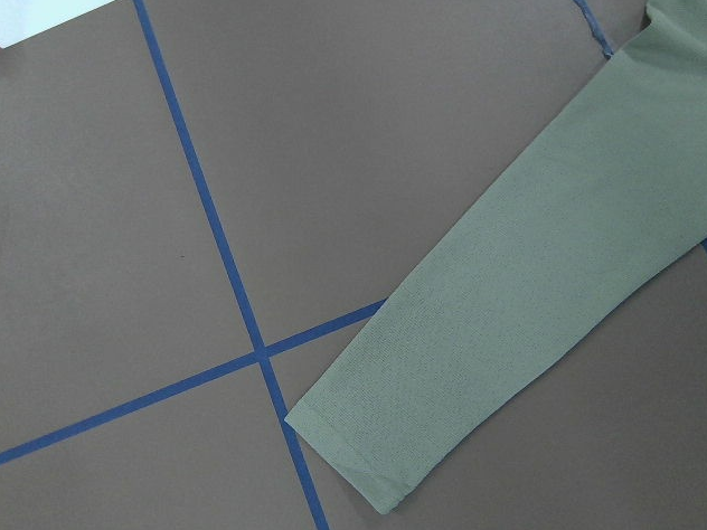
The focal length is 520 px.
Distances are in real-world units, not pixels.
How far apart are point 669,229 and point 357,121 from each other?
0.297 m

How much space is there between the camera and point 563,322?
0.450m

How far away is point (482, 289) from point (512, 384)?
0.280 feet

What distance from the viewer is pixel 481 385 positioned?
1.471 ft

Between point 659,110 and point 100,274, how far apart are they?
542 mm

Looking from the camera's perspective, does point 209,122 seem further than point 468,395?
Yes

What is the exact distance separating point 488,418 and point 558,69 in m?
0.327

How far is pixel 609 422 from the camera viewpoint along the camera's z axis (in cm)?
43.5

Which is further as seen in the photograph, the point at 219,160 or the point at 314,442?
the point at 219,160

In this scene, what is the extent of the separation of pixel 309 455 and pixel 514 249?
0.839 ft

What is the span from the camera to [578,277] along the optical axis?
1.495 feet

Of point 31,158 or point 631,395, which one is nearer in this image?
point 631,395

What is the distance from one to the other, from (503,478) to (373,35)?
425 mm

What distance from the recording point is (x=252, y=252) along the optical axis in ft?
1.598

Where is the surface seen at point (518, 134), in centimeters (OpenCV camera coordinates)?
(15.3, -12.1, 48.2)

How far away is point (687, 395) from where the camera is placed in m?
0.433

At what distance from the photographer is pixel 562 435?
1.433ft

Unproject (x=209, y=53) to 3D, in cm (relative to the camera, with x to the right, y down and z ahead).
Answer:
(-14.5, -21.3, 52.5)

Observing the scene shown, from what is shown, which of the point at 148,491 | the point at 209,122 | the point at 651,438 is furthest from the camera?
the point at 209,122

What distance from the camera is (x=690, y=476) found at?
0.423 meters

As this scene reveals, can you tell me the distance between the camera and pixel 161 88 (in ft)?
1.714

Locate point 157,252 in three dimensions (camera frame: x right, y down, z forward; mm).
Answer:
(-186, -12, 495)

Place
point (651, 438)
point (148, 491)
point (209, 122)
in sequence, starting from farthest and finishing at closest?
point (209, 122) > point (148, 491) > point (651, 438)
